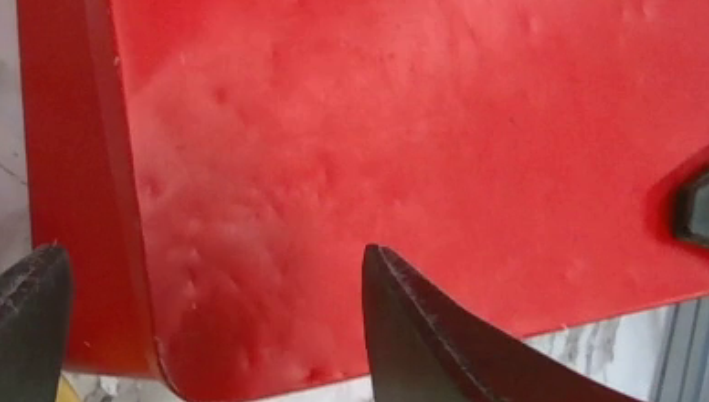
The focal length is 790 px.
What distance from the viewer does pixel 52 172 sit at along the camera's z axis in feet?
0.65

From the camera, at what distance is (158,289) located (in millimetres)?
161

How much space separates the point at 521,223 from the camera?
0.668 ft

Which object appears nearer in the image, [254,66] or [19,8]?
[254,66]

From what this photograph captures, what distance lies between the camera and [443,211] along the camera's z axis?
0.19 m

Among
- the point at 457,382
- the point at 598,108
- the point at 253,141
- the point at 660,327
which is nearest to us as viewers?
the point at 457,382

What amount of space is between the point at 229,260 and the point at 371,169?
4.0 centimetres

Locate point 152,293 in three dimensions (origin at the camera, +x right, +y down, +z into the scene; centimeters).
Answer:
(-4.2, 1.9, 16.0)

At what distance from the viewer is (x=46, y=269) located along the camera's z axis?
0.12m

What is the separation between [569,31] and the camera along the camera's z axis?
21.1 centimetres

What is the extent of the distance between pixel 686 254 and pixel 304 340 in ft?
0.38

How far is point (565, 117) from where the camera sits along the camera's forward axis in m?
0.21

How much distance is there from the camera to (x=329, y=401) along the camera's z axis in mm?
293

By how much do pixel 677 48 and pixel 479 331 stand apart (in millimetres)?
154

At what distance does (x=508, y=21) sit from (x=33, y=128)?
12.8 cm

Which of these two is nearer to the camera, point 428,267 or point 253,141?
point 253,141

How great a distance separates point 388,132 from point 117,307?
74mm

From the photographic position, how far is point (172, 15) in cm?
16.2

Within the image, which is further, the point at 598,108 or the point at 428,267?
the point at 598,108

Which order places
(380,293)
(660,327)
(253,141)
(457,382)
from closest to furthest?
1. (457,382)
2. (380,293)
3. (253,141)
4. (660,327)

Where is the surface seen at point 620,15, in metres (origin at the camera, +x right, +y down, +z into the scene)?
(0.070, -0.050, 0.219)

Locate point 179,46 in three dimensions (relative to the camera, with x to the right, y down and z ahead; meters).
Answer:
(-0.037, -0.033, 0.163)

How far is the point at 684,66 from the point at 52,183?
17.5 centimetres
